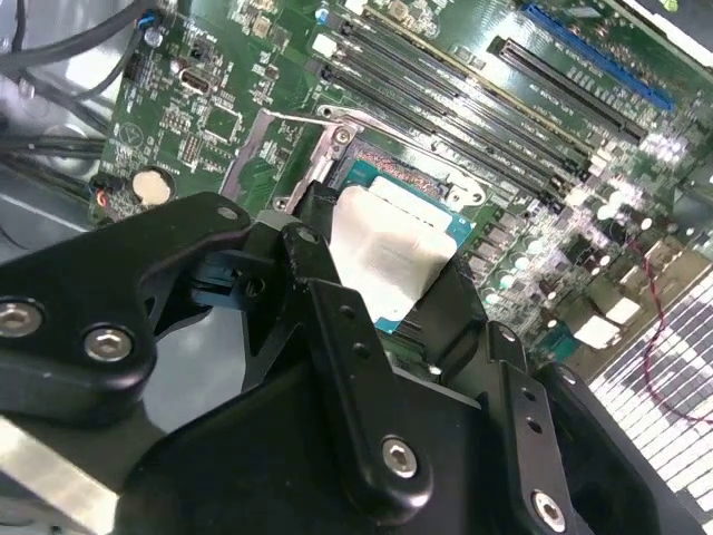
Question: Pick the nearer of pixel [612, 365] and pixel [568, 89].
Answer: Pixel [568, 89].

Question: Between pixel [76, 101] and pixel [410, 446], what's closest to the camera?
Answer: Pixel [410, 446].

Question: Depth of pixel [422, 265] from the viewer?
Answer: 15.1 cm.

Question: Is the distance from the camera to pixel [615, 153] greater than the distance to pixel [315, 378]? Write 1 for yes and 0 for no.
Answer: 1

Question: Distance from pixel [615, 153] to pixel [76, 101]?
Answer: 29.2 cm.

